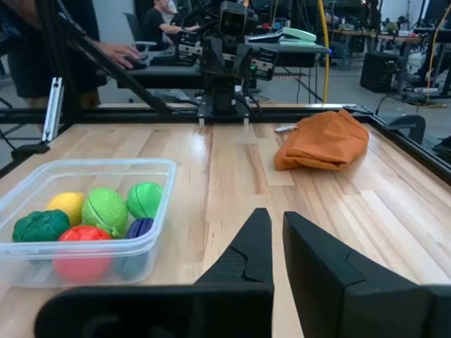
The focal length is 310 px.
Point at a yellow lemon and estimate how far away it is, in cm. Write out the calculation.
Pixel: (68, 201)
Opposite edges: (56, 196), (81, 213)
Span in pixels = sqrt((81 - 56)**2 + (213 - 196)**2) = 30 px
Real span ~ 3.6 cm
Distance from the camera = focal length * real span / span in pixels = 310 * 3.6 / 30 = 37.2 cm
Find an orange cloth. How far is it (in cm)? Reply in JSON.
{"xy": [326, 142], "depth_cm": 58.0}
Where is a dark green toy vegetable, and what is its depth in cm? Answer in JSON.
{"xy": [40, 226], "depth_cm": 29.9}
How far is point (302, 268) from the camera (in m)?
0.080
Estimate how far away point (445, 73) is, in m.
4.320
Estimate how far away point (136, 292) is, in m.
0.035
